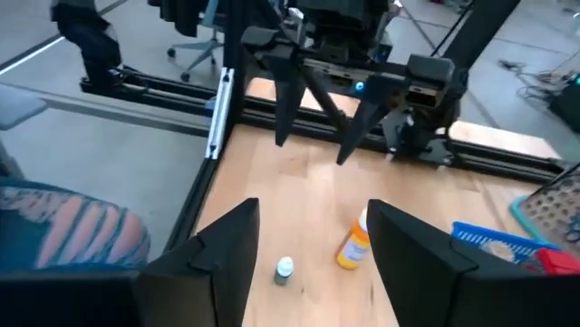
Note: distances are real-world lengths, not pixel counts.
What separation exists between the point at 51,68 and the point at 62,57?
171 mm

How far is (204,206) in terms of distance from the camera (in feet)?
1.364

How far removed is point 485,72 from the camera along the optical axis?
3.315 m

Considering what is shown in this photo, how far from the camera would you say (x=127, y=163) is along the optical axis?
4.933 ft

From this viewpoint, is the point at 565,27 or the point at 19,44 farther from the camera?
the point at 565,27

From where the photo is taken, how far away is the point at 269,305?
1.094ft

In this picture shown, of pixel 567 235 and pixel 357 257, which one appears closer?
pixel 357 257

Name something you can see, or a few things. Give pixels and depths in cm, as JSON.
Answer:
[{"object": "bottle", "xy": [356, 244], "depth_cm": 34.7}]

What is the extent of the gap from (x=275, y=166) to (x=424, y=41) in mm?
3692

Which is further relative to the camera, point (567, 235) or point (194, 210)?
point (567, 235)

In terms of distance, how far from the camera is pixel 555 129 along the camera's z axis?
260.4cm

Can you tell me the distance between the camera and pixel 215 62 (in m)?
2.337

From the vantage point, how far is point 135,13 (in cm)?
279.2

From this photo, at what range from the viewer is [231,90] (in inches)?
19.73

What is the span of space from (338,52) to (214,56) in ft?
7.609

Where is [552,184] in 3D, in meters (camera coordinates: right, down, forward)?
(0.430, 0.037, 0.475)

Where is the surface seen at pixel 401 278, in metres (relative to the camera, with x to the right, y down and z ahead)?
(0.031, 0.032, 0.081)

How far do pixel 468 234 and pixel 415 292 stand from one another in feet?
1.303
